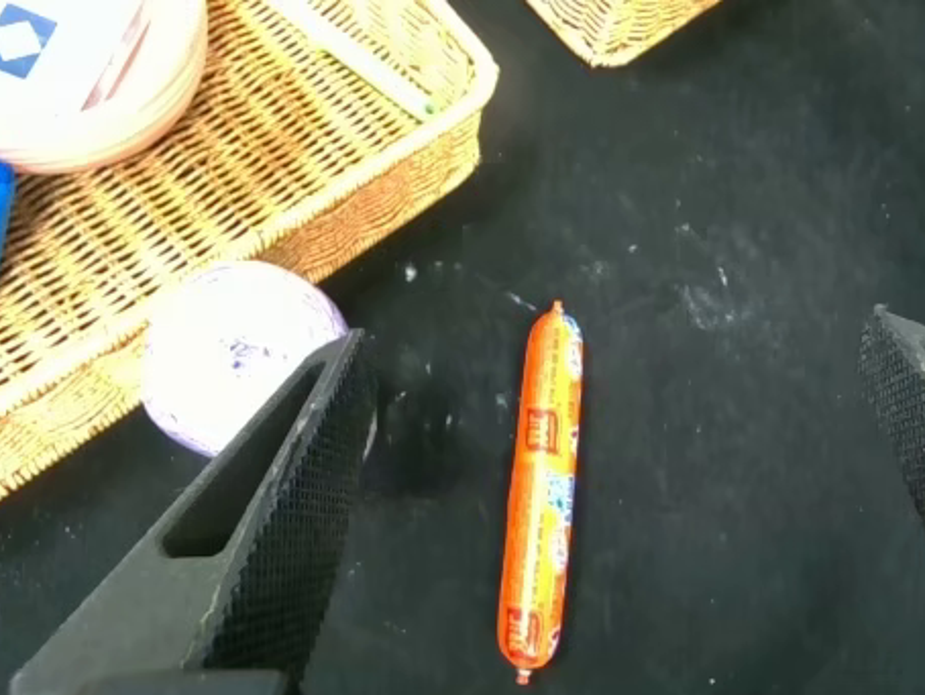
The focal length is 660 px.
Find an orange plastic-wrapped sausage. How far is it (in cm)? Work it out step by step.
Location: (538, 539)
Endpoints: (524, 684), (560, 304)
Span in pixels = sqrt((560 - 524)^2 + (684 - 304)^2) = 382 px
Actual span: about 17.6 cm
Depth = focal length * actual span / span in pixels = 660 * 17.6 / 382 = 30.4 cm
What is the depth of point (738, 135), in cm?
41.7
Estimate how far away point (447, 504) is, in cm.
31.4
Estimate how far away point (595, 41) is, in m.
0.39
